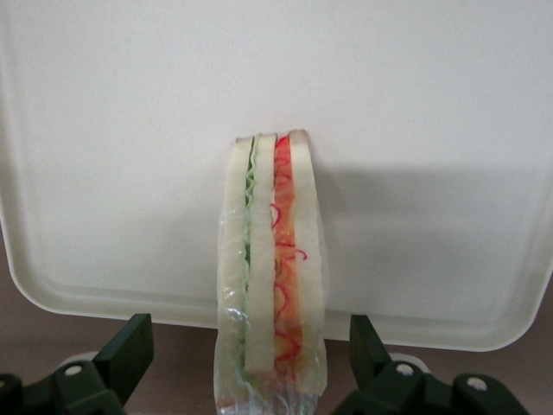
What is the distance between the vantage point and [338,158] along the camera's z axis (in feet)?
0.713

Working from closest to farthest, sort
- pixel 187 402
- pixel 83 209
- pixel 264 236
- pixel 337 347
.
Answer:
pixel 264 236 < pixel 83 209 < pixel 337 347 < pixel 187 402

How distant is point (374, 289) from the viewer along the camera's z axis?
0.806 ft

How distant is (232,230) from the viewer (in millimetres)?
171

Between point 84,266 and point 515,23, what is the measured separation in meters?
0.322

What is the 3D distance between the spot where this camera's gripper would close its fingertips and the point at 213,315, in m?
0.104

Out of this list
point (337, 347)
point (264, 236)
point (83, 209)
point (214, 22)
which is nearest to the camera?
point (264, 236)

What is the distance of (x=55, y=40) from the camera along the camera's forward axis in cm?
20.2

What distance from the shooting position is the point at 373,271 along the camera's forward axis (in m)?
0.241

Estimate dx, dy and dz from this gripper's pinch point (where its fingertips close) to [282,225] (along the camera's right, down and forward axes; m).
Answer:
(0.014, -0.046, 0.007)

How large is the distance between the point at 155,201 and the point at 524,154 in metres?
0.244

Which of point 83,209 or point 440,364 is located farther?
point 440,364

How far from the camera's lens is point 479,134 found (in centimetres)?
21.0

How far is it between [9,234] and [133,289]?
94 millimetres

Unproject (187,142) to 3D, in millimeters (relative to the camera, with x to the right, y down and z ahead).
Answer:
(-60, -45, 218)

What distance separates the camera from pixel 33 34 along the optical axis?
0.201m

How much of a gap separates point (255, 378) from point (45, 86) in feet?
0.704

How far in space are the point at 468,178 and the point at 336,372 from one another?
179 mm

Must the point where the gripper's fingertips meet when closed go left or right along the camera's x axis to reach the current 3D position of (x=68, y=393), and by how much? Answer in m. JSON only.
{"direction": "left", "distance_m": 0.048}

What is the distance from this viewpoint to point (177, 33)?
0.198 meters

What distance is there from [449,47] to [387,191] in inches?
3.60

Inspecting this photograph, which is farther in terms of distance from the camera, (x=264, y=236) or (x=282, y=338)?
(x=264, y=236)

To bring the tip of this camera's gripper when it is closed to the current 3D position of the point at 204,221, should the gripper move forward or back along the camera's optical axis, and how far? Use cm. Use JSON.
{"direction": "forward", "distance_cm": 7.1}

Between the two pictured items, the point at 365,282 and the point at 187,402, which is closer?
the point at 365,282

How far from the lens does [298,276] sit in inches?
6.09

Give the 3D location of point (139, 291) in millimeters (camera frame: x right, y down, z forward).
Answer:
(-106, 61, 254)

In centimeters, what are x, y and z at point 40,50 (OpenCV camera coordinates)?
(-14.6, -9.9, 20.4)
